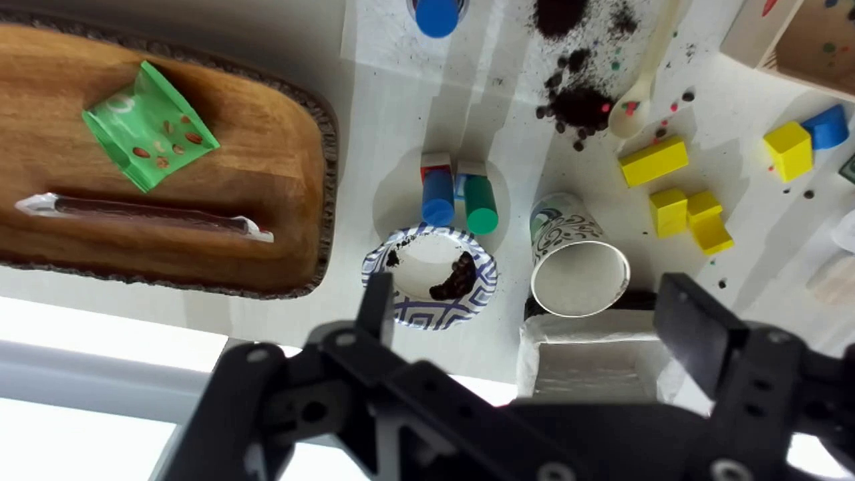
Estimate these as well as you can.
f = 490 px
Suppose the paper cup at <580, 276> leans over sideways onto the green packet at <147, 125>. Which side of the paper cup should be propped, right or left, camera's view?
Left

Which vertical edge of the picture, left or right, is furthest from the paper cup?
Left

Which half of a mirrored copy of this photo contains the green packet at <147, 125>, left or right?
Right

